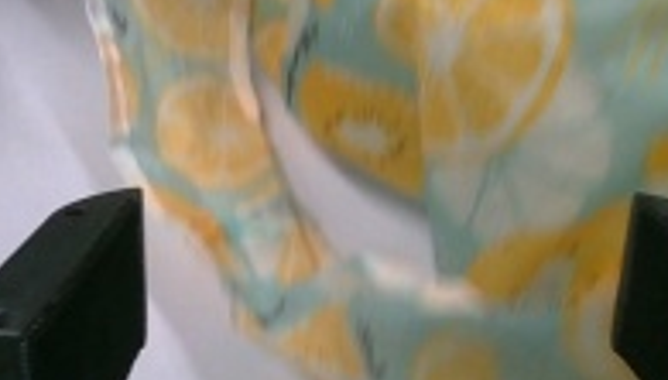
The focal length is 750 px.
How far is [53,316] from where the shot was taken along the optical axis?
2.74 inches

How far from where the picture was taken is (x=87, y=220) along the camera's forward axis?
0.088m

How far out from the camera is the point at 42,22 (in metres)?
0.312

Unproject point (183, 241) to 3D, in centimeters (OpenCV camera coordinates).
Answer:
(-4.5, 1.5, 22.2)

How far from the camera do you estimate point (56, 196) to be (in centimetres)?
24.0

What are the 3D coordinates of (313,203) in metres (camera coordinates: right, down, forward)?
(-0.006, 0.004, 0.229)

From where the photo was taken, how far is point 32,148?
0.845ft

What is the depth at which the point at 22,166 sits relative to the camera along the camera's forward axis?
25.1 centimetres

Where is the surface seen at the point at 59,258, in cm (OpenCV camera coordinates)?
(-2.9, 0.7, 7.9)

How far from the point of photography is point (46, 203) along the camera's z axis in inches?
9.39

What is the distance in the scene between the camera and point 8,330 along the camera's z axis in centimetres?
6.5

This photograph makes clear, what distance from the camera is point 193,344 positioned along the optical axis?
0.648 feet
